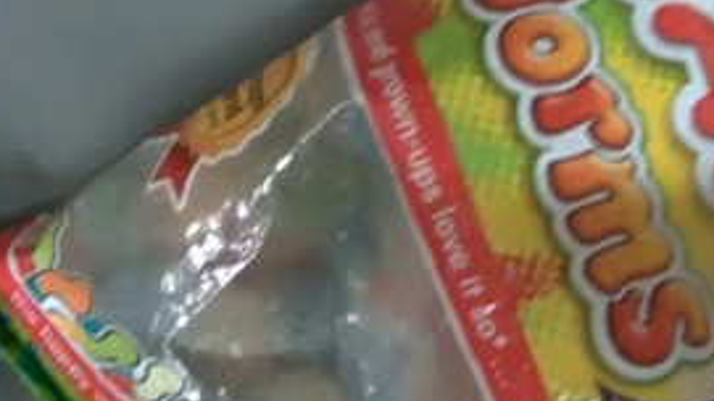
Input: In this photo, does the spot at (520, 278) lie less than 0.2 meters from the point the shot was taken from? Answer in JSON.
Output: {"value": true}
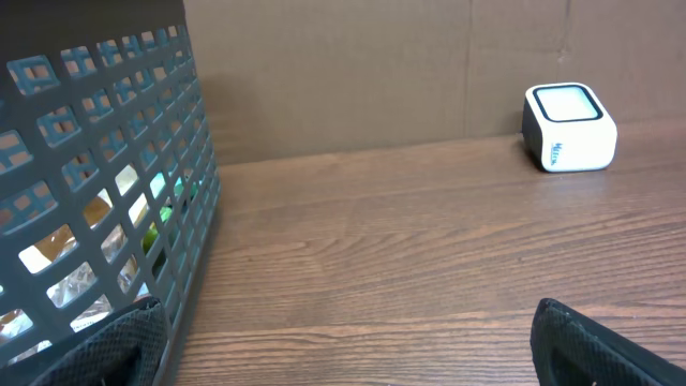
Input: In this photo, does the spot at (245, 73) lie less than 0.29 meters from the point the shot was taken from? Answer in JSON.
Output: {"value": false}
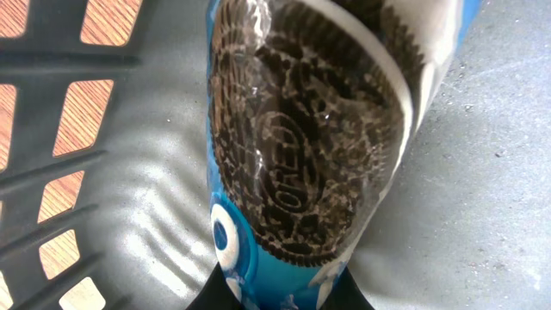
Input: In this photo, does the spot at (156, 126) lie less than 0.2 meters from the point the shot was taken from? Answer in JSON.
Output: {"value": true}
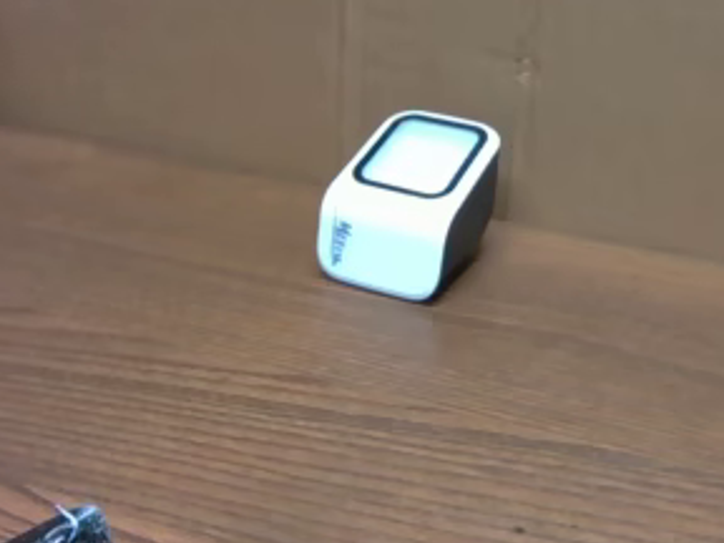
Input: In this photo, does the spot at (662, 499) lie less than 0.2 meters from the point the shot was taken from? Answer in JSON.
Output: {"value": false}
